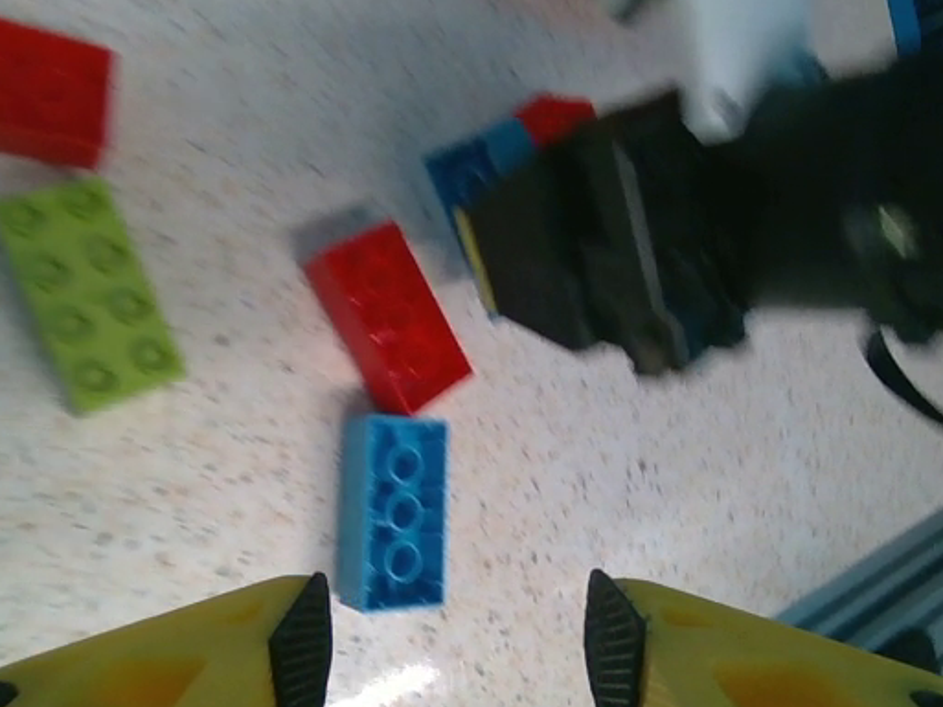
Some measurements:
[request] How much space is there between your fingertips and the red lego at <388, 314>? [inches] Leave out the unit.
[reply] 6.5
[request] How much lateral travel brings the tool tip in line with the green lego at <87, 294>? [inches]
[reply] left: 4.2
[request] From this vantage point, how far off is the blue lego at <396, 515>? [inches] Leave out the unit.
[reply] 9.7
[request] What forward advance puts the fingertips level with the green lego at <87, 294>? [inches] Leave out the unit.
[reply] 4.6
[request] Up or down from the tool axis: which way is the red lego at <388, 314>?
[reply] down
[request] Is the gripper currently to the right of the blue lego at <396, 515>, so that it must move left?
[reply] yes
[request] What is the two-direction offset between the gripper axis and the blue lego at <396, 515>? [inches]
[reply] left: 0.9 / down: 3.5
